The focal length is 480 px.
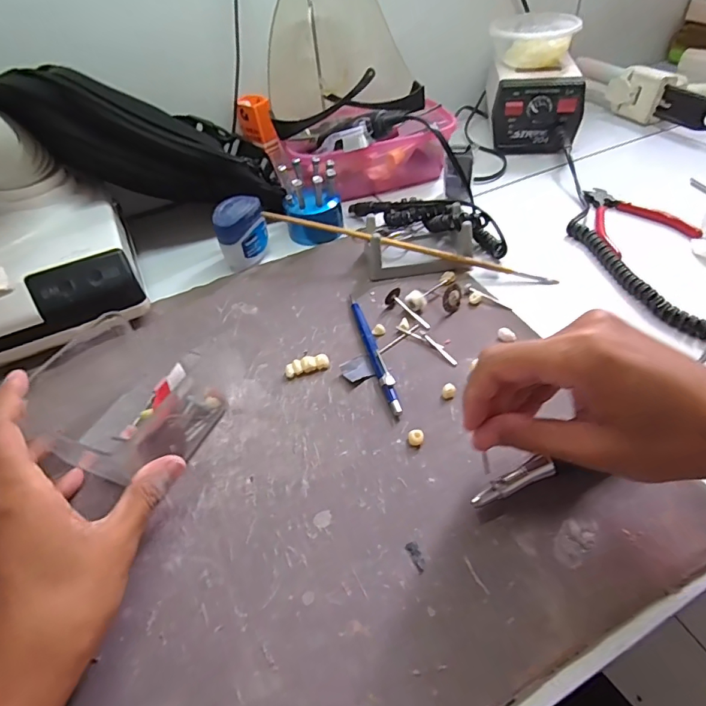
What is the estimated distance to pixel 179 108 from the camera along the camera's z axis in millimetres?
539

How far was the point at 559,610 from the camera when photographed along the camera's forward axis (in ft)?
0.776

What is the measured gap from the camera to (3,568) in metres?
0.215

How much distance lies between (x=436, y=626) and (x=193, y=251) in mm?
408

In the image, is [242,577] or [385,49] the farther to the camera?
[385,49]

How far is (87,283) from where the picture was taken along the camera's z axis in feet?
1.270

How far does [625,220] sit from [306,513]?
1.439ft

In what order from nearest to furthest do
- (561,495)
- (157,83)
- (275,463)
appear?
(561,495) < (275,463) < (157,83)

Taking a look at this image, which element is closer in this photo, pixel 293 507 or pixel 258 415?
pixel 293 507

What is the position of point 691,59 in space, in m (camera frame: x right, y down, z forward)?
(0.498, -0.431, 0.678)

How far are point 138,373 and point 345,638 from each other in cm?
24.4

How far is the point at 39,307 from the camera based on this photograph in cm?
37.8

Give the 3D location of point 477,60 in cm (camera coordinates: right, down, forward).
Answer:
(16.6, -38.8, 62.8)

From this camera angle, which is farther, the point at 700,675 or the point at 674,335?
the point at 700,675

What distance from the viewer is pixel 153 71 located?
1.700ft

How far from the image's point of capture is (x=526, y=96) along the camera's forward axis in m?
0.542

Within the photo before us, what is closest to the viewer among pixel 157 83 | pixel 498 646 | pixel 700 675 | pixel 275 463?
pixel 498 646

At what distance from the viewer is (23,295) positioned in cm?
37.8

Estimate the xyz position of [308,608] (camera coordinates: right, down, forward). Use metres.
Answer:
(-0.023, 0.135, 0.251)

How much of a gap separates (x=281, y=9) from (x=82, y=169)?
0.249 metres

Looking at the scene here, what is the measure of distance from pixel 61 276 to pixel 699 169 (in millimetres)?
702

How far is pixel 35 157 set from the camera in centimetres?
42.1

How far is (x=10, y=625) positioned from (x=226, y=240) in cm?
32.5
